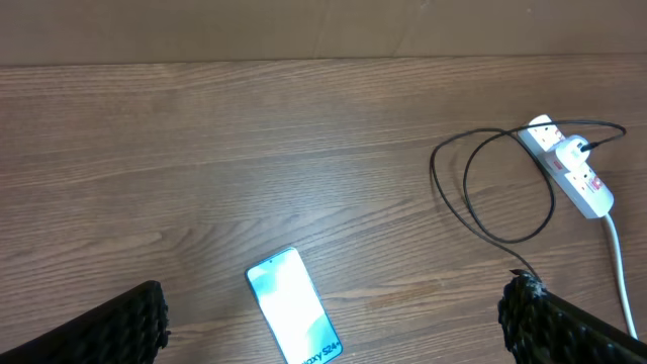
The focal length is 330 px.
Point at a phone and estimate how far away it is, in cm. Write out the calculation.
Pixel: (286, 294)
Edge pixels: (268, 324), (319, 299)
Apparent span = sqrt((319 - 268)^2 + (324 - 299)^2) = 57 px
Actual span ≈ 7.4 cm
Distance = focal length * actual span / apparent span = 330 * 7.4 / 57 = 42.8 cm
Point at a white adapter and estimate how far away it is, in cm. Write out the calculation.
Pixel: (553, 148)
Edge pixels: (541, 126), (610, 208)
Apparent span = sqrt((610 - 541)^2 + (208 - 126)^2) = 107 px
Actual span ≈ 18.9 cm
Distance = focal length * actual span / apparent span = 330 * 18.9 / 107 = 58.3 cm
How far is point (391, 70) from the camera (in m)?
0.58
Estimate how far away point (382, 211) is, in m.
0.51
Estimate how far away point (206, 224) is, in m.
0.45
